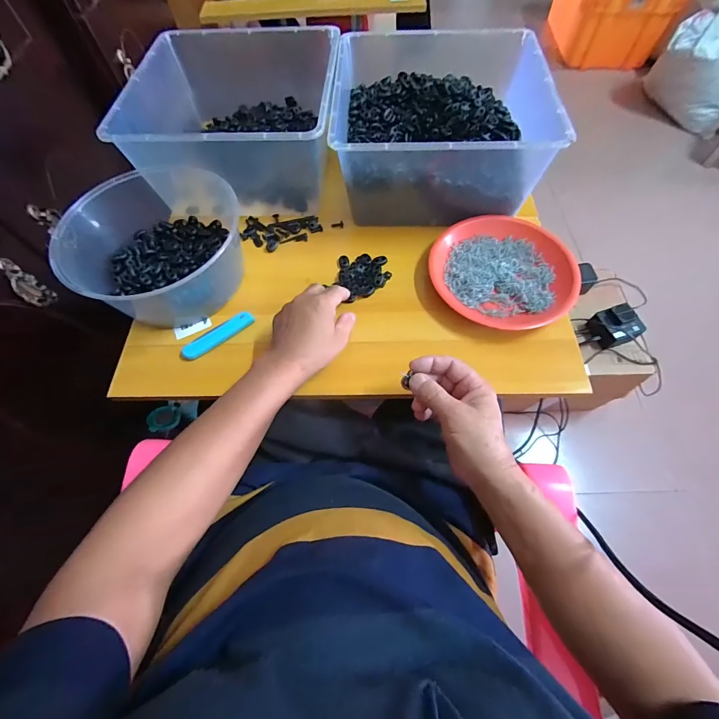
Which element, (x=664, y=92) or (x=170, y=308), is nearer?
(x=170, y=308)

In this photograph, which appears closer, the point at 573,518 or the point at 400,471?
the point at 573,518

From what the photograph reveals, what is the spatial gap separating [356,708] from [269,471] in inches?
10.68

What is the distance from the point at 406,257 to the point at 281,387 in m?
0.280

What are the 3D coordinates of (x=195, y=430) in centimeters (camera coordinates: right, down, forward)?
(-15.0, 6.5, 32.8)

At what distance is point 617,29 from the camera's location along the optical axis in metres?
1.521

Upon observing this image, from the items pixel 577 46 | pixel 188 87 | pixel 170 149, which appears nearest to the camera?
pixel 170 149

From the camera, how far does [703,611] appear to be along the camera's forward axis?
0.771 meters

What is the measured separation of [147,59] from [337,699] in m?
0.805

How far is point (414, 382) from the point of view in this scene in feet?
1.206

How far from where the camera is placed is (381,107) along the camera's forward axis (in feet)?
1.877

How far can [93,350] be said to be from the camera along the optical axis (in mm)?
571

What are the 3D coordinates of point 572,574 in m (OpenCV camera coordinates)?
(0.179, 0.181, 0.299)

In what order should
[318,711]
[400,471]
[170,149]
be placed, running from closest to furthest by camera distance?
[318,711] → [400,471] → [170,149]

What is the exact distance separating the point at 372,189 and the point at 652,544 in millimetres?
1016

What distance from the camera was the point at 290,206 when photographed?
58.5 centimetres

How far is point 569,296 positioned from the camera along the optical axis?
464 mm

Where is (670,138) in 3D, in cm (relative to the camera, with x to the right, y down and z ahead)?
(131.0, -93.0, 150.0)

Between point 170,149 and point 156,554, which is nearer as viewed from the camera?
point 156,554

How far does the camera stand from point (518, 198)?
51.0 cm

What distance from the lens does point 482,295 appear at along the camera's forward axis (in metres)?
0.484

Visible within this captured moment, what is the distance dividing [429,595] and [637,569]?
928 millimetres

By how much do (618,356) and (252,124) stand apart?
2.780 feet
